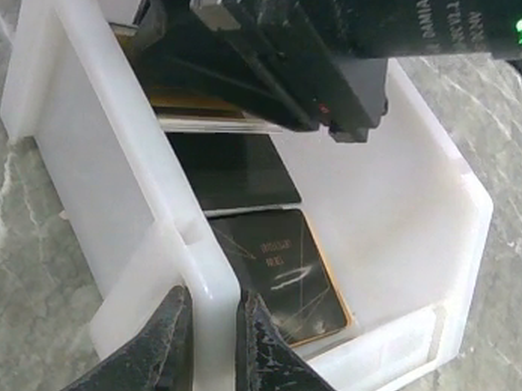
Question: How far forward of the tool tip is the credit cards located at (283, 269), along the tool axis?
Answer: 0.058 metres.

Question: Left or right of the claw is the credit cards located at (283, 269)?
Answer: Right.

